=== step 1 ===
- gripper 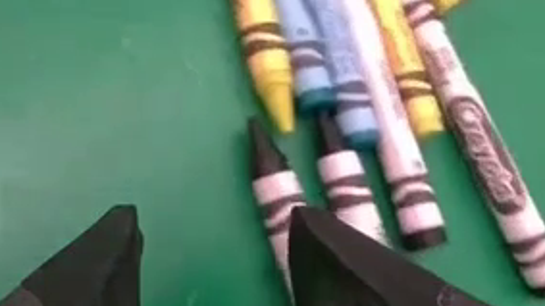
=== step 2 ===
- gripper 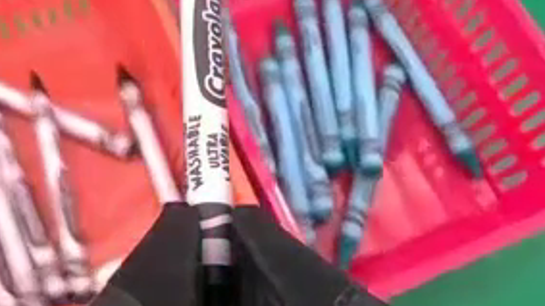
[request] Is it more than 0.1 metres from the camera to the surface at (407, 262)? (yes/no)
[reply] yes
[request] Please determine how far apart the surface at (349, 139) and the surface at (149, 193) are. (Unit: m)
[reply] 0.08 metres
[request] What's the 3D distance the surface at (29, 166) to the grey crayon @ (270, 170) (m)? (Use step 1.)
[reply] 0.05 metres
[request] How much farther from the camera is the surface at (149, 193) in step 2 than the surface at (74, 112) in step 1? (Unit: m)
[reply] 0.12 metres
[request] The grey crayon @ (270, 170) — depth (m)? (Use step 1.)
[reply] 0.13 metres
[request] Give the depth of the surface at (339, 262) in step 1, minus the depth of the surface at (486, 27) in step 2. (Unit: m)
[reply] -0.17 metres
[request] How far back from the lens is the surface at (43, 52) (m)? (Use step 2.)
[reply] 0.25 metres
